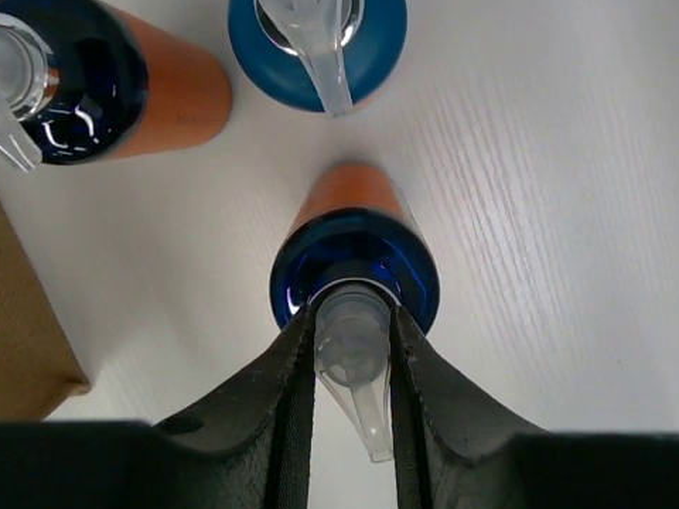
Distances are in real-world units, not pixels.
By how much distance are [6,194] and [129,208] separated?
70mm

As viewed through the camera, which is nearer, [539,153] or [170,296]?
[539,153]

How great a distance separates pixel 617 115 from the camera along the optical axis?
29.6 centimetres

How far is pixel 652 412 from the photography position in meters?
0.337

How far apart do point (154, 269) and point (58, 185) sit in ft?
0.231

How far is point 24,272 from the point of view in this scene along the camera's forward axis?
326 millimetres

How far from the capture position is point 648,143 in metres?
0.298

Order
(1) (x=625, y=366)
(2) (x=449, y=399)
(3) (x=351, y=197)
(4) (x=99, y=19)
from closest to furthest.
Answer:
1. (2) (x=449, y=399)
2. (4) (x=99, y=19)
3. (3) (x=351, y=197)
4. (1) (x=625, y=366)

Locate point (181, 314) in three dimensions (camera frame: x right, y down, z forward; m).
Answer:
(-0.093, 0.035, 0.334)

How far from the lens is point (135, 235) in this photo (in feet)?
1.061

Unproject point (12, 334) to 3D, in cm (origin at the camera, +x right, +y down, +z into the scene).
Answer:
(-17.8, 4.3, 30.9)

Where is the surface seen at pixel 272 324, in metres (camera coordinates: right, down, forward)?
(-0.040, 0.041, 0.333)

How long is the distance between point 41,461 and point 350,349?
0.079 meters

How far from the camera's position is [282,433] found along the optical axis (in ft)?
0.233

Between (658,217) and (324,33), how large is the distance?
26.4 centimetres

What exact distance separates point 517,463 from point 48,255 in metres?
0.345

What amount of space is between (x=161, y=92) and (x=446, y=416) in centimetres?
16.1

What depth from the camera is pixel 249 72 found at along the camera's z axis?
173mm

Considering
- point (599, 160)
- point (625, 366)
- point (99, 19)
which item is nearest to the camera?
point (99, 19)

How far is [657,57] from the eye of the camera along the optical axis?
0.943 feet

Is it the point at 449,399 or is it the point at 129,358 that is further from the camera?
the point at 129,358

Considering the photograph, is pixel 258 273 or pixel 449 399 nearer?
pixel 449 399

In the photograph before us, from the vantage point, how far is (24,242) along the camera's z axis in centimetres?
32.7
